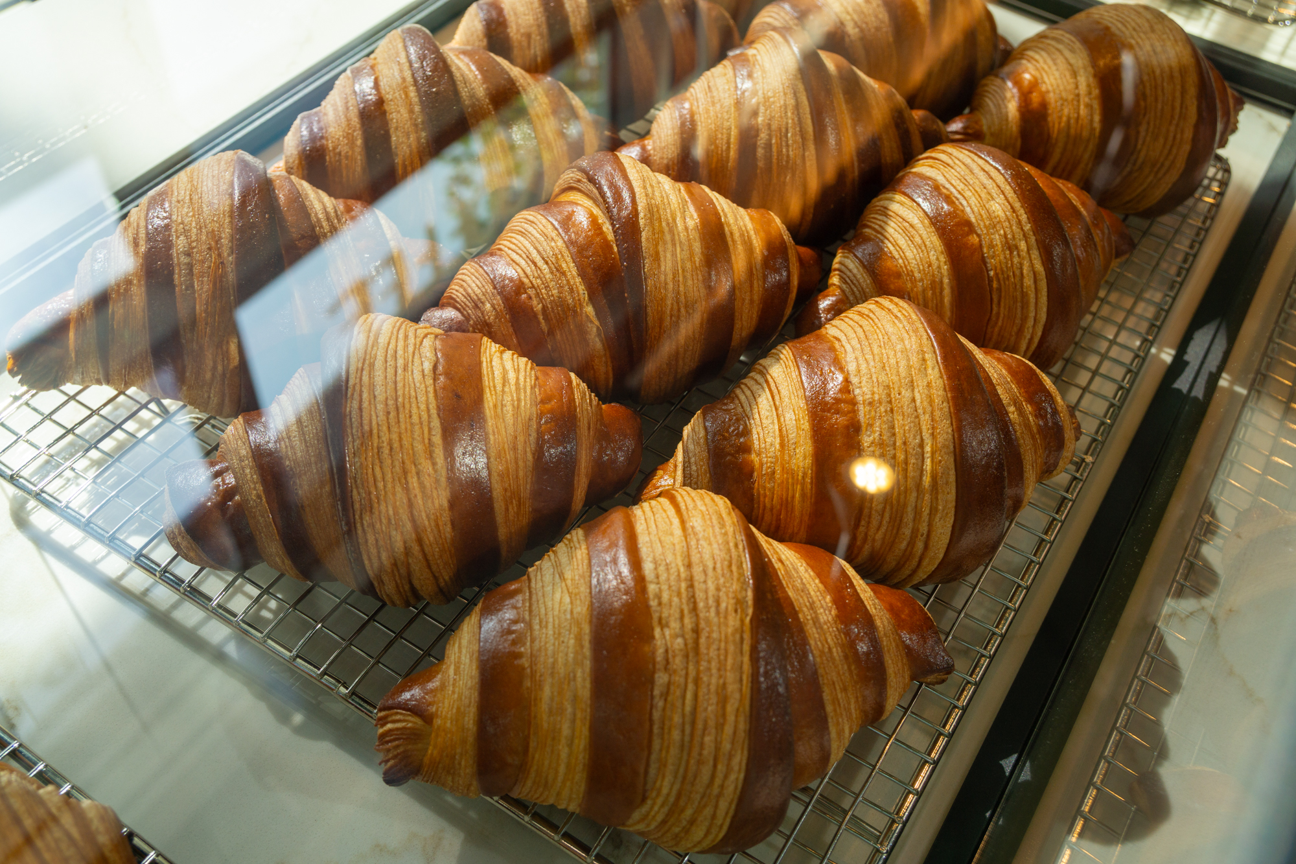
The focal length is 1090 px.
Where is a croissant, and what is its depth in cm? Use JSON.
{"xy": [661, 676], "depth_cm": 28.7}
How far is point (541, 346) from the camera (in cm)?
37.8
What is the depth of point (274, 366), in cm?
37.9
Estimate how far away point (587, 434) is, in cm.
35.2
